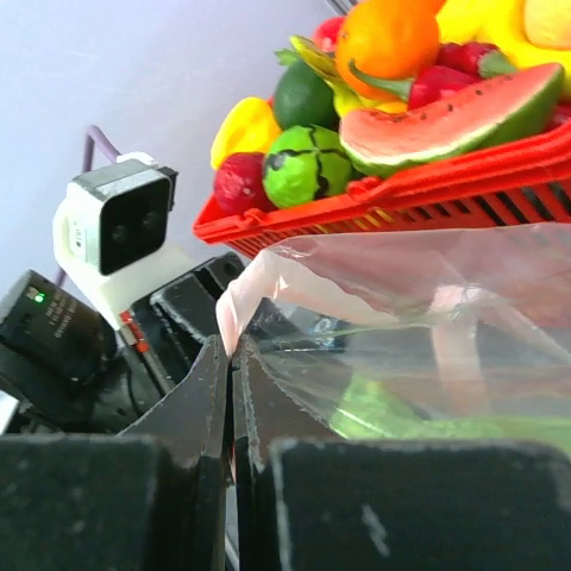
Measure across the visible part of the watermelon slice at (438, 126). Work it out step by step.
Physical size ≈ 12.9 cm
Opposite edges: (345, 149), (558, 97)
Size in the image = √((558 − 345)² + (149 − 97)²) = 219 px
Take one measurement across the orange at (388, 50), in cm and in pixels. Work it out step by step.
Physical size ≈ 7.2 cm
Opposite edges: (336, 50), (438, 50)
Size in the image = 438 − 336 = 102 px
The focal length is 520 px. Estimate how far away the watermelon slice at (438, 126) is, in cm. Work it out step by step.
Distance = focal length × physical size ÷ size in the image = 520 × 12.9 ÷ 219 = 30.6 cm
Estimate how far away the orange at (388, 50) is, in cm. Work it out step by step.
Distance = focal length × physical size ÷ size in the image = 520 × 7.2 ÷ 102 = 36.7 cm
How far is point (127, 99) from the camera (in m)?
0.72
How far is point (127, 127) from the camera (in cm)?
73.1
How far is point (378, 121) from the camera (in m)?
0.36
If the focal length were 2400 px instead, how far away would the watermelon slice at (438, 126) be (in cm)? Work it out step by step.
Distance = focal length × physical size ÷ size in the image = 2400 × 12.9 ÷ 219 = 141.4 cm
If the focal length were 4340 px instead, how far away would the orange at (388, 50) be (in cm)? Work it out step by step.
Distance = focal length × physical size ÷ size in the image = 4340 × 7.2 ÷ 102 = 306.4 cm
